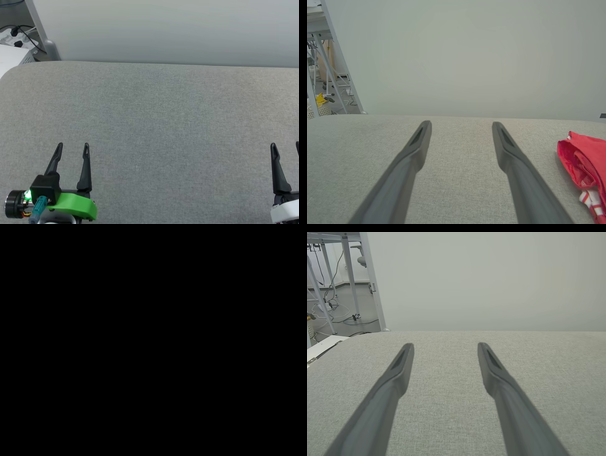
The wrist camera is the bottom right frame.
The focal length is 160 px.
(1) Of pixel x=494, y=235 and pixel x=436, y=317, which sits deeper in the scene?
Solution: Pixel x=436, y=317.
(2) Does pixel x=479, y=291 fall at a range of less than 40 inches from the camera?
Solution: Yes.
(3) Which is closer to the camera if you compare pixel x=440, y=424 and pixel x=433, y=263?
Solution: Pixel x=440, y=424.
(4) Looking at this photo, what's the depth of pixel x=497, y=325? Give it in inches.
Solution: Around 28.2 inches.
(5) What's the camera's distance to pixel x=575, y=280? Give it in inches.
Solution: Around 24.1 inches.
